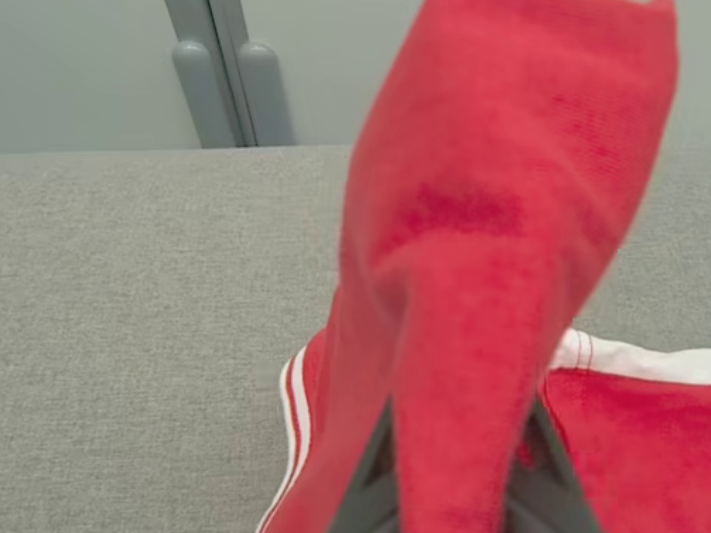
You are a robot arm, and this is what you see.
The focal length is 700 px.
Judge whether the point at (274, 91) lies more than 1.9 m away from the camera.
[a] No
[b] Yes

a

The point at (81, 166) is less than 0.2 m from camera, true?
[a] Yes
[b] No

b

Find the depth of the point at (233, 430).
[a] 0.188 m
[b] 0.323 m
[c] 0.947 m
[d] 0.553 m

b

